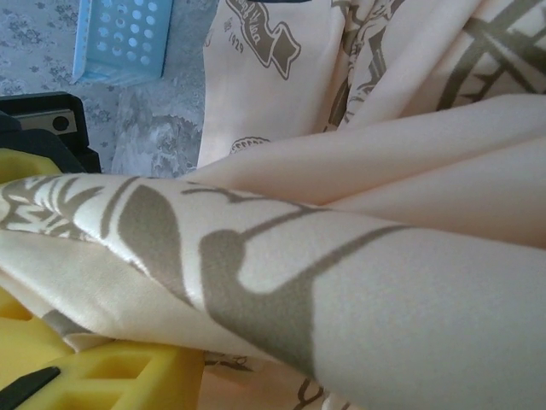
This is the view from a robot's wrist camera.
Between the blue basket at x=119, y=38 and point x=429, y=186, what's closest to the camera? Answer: point x=429, y=186
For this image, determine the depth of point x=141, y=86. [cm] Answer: 49.3 centimeters
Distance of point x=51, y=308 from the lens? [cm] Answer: 6.8 centimeters
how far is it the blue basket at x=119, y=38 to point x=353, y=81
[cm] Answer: 32.4 centimeters
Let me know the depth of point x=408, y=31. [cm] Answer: 11.9 centimeters
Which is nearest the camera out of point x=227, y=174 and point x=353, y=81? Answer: point x=227, y=174
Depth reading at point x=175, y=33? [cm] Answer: 36.8 centimeters
